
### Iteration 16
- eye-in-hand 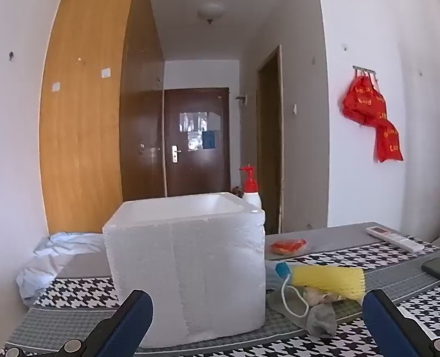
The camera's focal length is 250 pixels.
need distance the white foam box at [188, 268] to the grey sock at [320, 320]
18 cm
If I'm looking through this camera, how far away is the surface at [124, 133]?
153 cm
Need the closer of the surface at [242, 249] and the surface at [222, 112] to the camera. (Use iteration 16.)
the surface at [242, 249]
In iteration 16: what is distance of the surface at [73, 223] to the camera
143 cm

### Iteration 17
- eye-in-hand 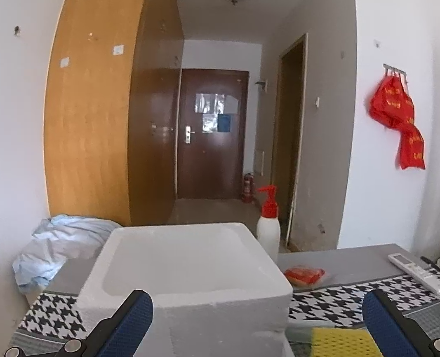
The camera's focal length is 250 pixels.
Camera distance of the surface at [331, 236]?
151 cm
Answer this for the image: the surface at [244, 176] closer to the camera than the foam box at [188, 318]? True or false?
false
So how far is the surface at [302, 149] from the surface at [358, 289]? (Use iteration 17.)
178 cm
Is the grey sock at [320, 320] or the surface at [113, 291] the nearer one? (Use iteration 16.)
the grey sock at [320, 320]
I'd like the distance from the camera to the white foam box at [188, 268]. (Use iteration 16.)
26 cm
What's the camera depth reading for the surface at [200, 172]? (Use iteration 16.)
402 cm
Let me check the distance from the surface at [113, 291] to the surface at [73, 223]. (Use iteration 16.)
126 cm
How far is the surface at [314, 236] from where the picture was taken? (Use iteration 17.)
176 cm
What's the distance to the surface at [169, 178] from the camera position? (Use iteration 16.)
397 cm
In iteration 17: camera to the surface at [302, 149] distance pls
208 cm
